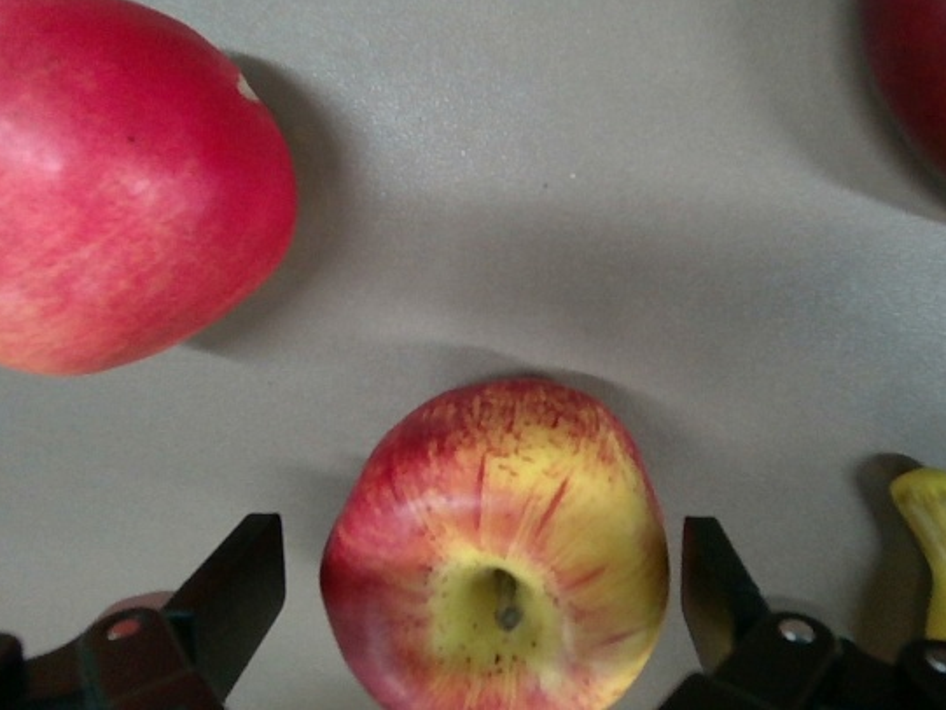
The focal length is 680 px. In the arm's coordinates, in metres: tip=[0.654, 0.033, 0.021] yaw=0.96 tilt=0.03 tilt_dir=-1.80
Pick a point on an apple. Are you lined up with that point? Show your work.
Apple: at (497, 570)
Where the gripper would land: (482, 554)
Offset right in the image ≈ 0.006 m
Offset up in the image ≈ 0.010 m (as if seen from straight overhead; perspective puts the point's pixel below the landing spot)
Image right, in the arm's axes = (cos(yaw), sin(yaw)) = (cos(0.96), sin(0.96)) = (0.574, 0.819)
Image up, in the arm's axes = (-sin(yaw), cos(yaw)) = (-0.819, 0.574)
Move = offset right · image right + offset up · image up = 0.006 · (0.574, 0.819) + 0.010 · (-0.819, 0.574) = (-0.005, 0.011) m
New position = tip + move = (0.654, 0.033) + (-0.005, 0.011) = (0.649, 0.044) m
Length of the move = √((-0.005)² + 0.011²) = 0.012 m
Lined up (within 0.02 m)? 0.012 < 0.02, so yes
